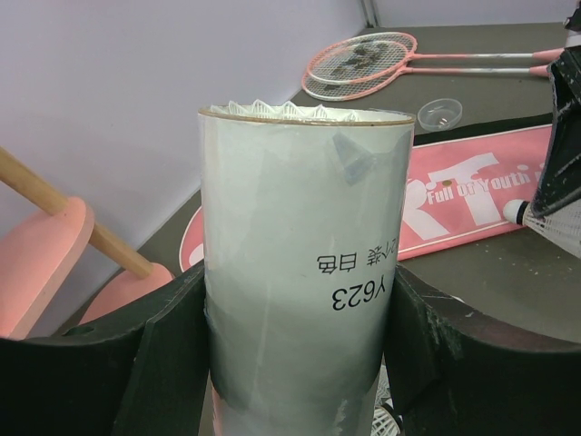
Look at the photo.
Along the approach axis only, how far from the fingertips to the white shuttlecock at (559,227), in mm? 135 mm ahead.
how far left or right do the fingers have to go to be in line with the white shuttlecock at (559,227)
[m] Around 0.256 m to the right.
